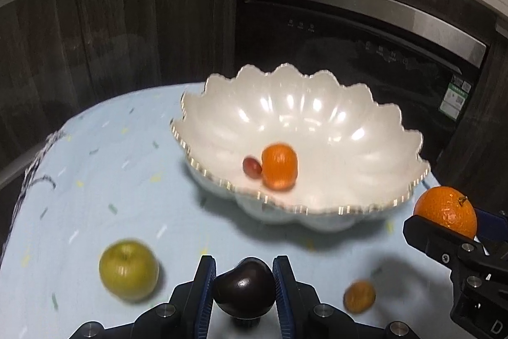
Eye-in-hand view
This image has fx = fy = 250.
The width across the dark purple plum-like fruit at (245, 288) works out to 1.1 inches.
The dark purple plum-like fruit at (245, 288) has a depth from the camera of 4.1 inches.
